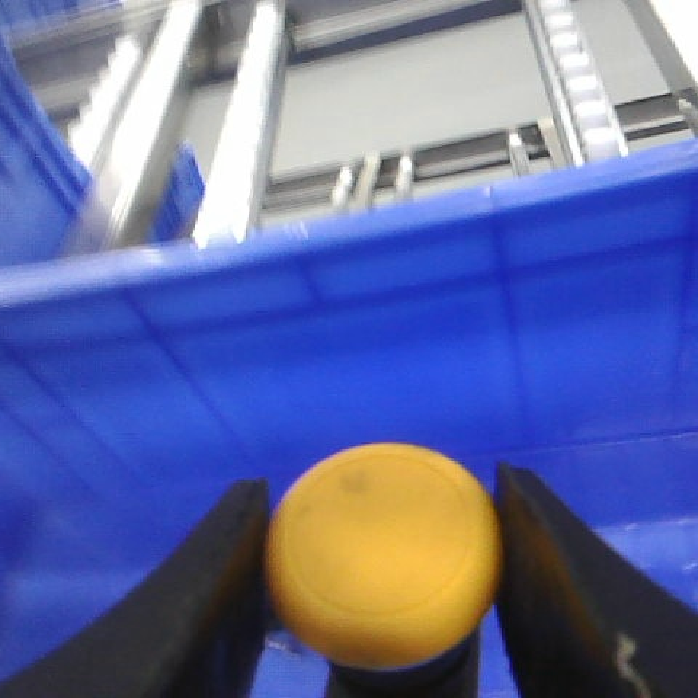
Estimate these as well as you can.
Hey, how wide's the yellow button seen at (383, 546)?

approx. 3.3 cm

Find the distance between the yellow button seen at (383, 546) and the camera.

approx. 9.7 cm

